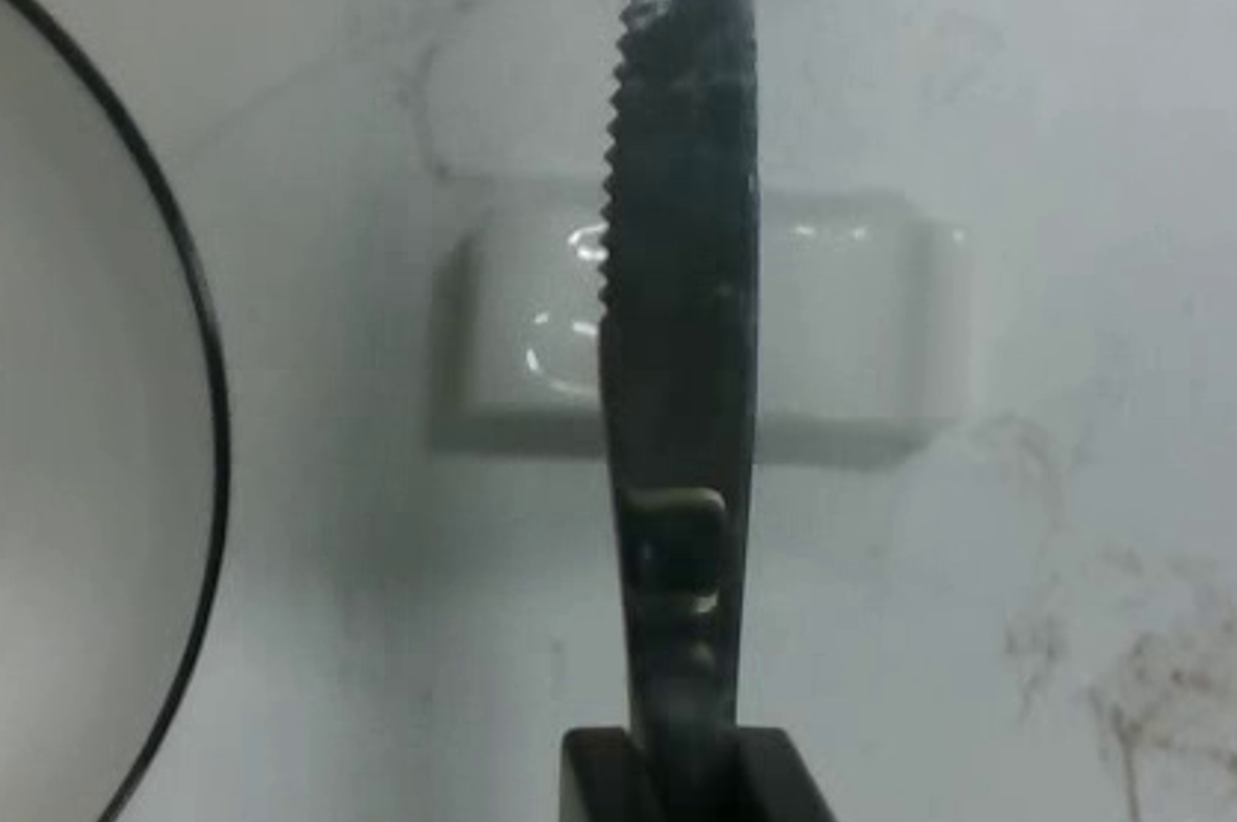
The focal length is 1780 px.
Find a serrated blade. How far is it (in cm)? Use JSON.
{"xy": [685, 158], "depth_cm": 16.7}
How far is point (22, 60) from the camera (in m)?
0.26
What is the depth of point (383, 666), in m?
0.27
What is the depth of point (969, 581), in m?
0.27
